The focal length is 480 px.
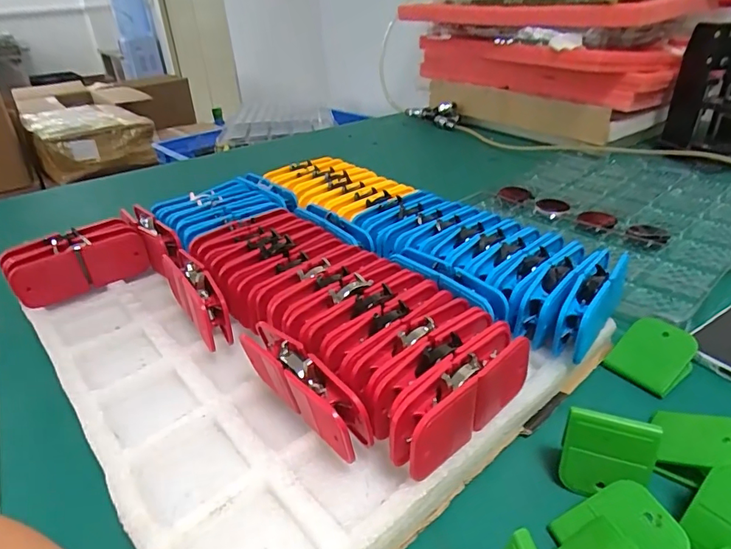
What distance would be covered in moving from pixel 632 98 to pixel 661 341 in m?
0.524

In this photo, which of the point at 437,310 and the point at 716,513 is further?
the point at 437,310

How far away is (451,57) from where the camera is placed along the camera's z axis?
3.320ft

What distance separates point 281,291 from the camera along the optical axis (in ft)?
1.198

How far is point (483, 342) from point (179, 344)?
24.2cm

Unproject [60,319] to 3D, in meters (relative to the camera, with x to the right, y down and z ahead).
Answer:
(-0.272, 0.040, 0.430)

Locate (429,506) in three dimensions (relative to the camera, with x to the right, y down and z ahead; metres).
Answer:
(0.036, 0.130, 0.271)

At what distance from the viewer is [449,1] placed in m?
0.964

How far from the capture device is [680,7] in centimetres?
76.9

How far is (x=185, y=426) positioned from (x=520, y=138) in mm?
763

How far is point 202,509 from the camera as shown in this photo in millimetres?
265

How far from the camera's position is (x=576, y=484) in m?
0.292

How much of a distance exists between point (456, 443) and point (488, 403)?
0.105 feet

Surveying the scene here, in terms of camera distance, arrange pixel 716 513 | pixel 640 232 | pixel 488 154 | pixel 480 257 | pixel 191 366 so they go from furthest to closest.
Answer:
pixel 488 154 > pixel 640 232 > pixel 480 257 > pixel 191 366 > pixel 716 513

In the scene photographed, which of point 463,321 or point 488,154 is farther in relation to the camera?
point 488,154

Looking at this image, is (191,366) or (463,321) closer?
(463,321)

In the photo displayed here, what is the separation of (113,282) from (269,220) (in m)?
0.163

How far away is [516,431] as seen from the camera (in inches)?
12.81

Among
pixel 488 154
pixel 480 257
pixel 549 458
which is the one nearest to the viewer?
pixel 549 458

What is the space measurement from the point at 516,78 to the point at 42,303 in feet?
2.739

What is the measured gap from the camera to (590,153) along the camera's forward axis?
79.4cm

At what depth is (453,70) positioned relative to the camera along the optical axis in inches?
40.09

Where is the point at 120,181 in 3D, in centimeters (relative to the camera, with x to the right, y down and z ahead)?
(-42.0, -16.0, 82.3)
